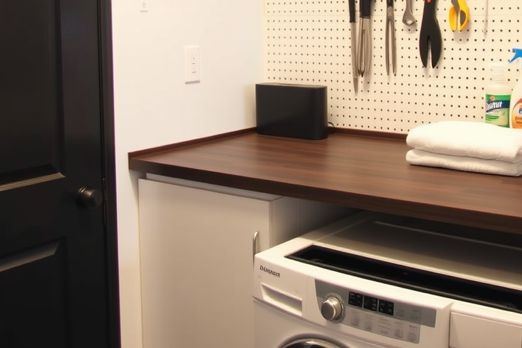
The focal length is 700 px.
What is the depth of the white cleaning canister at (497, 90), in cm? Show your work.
Opposite edges: (499, 62), (496, 125)
True size ≈ 19.3 cm
Size in the image = √((499 − 496)² + (125 − 62)²) = 63 px
Depth = focal length × true size ÷ size in the image = 700 × 19.3 ÷ 63 = 214.4 cm
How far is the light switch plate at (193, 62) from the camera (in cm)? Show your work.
Opposite edges: (191, 46), (192, 83)
True size ≈ 12.7 cm
Size in the image = √((192 − 191)² + (83 − 46)²) = 37 px
Depth = focal length × true size ÷ size in the image = 700 × 12.7 ÷ 37 = 240.3 cm
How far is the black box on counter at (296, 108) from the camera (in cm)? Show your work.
Opposite edges: (256, 111), (327, 111)
True size ≈ 25.3 cm
Size in the image = 327 − 256 = 71 px
Depth = focal length × true size ÷ size in the image = 700 × 25.3 ÷ 71 = 249.4 cm
